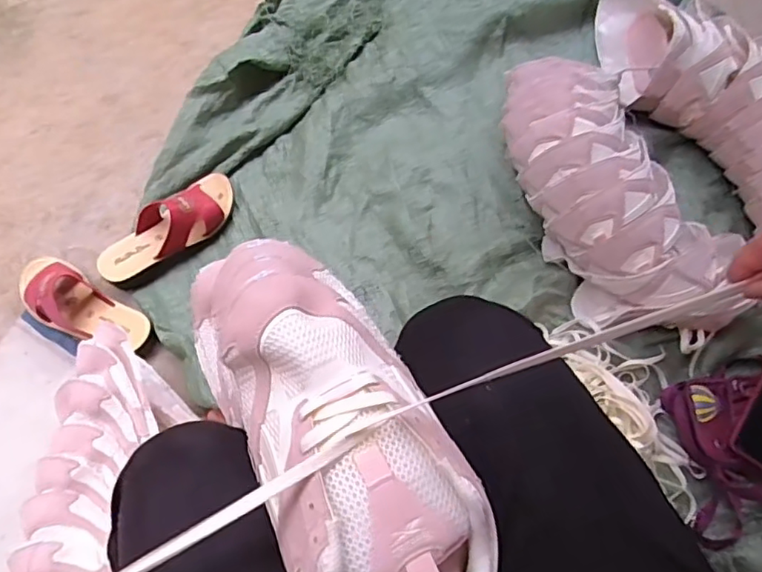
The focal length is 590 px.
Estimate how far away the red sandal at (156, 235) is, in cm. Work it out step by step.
Opposite edges: (96, 264), (234, 193)
Actual span ~ 23.5 cm
Span in pixels = sqrt((234 - 96)**2 + (264 - 193)**2) = 155 px
Depth = focal length * actual span / span in pixels = 590 * 23.5 / 155 = 89.5 cm
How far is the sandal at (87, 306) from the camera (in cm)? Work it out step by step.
Opposite edges: (23, 268), (140, 349)
Actual span ~ 20.2 cm
Span in pixels = sqrt((140 - 23)**2 + (349 - 268)**2) = 142 px
Depth = focal length * actual span / span in pixels = 590 * 20.2 / 142 = 83.9 cm
